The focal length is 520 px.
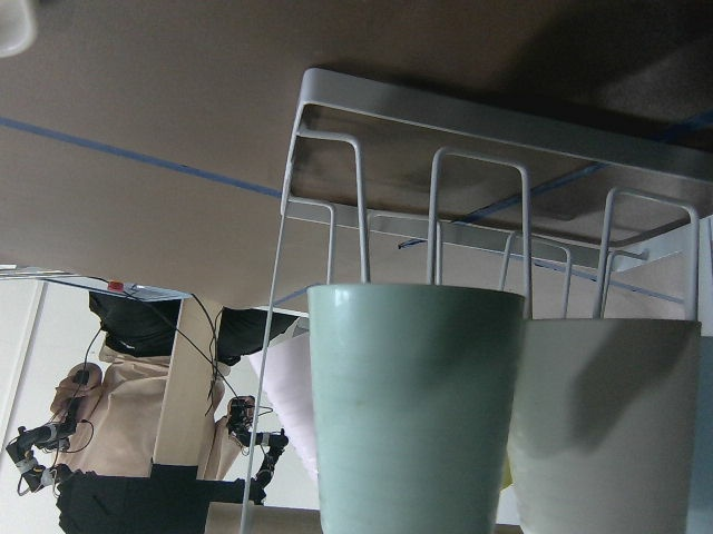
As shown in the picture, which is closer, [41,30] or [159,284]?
[41,30]

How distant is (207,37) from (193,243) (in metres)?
0.28

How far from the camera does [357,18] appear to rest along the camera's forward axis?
165 millimetres

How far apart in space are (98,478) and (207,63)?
120.2 centimetres

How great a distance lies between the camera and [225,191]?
12.59 inches

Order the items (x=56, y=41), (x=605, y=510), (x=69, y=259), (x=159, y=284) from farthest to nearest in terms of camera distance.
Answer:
(x=159, y=284) → (x=69, y=259) → (x=56, y=41) → (x=605, y=510)

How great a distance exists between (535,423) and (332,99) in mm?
137

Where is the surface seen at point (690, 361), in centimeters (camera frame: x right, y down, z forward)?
(11.3, 3.1, 17.6)

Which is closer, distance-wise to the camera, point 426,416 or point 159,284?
point 426,416

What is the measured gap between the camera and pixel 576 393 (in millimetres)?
174

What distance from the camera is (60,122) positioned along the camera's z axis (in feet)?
0.83

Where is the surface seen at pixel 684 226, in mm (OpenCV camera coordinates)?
(189, -25, 298)

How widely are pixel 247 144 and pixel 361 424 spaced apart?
16.0cm

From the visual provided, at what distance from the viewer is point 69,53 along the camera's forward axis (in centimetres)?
19.9

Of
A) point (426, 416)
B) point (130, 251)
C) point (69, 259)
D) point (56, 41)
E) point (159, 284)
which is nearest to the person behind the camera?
point (426, 416)

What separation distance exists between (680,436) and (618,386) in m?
0.03

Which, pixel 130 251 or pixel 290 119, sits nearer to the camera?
pixel 290 119

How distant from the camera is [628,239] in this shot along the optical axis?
0.33m

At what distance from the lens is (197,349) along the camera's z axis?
1.22 m

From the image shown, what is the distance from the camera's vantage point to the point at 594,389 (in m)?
0.17

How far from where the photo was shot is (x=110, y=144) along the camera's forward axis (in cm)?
27.2

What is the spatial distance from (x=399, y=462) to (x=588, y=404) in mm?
70

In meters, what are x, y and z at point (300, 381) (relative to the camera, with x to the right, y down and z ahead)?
(-0.028, 0.056, 0.259)
